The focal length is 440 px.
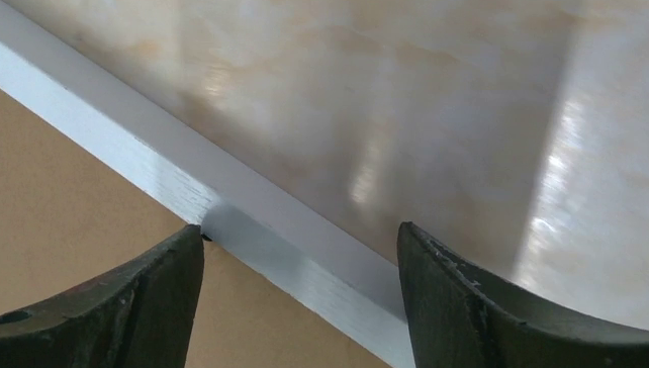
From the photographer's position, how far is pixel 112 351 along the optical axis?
0.256 ft

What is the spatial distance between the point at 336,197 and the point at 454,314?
7.2 cm

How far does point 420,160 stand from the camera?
5.62 inches

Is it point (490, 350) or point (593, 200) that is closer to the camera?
point (490, 350)

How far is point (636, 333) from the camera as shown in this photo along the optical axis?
0.223 ft

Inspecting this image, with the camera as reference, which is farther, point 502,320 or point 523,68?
point 523,68

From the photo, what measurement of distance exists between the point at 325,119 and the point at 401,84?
0.028 metres

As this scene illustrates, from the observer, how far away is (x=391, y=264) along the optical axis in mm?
150

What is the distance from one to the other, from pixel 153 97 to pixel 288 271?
8.6cm

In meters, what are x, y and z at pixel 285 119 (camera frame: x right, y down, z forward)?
(-0.014, -0.023, 0.153)

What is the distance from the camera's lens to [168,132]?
15.6 centimetres

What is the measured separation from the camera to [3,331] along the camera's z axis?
0.205 feet

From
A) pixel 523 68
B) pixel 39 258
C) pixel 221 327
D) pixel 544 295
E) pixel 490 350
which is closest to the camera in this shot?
pixel 490 350

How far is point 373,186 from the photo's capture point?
0.495ft

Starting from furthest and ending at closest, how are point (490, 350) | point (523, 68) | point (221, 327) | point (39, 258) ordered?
point (39, 258), point (221, 327), point (523, 68), point (490, 350)

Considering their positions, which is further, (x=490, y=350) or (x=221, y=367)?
(x=221, y=367)

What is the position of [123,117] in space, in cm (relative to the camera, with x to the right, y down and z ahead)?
(-7.1, -2.3, 15.2)

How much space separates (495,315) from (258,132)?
10.6cm

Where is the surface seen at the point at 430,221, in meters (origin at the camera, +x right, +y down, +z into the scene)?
(0.035, 0.013, 0.149)

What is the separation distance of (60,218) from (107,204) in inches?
1.37

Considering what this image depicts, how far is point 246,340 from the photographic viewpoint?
19.0cm

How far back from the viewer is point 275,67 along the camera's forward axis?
148 millimetres

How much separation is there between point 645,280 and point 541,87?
0.067 m
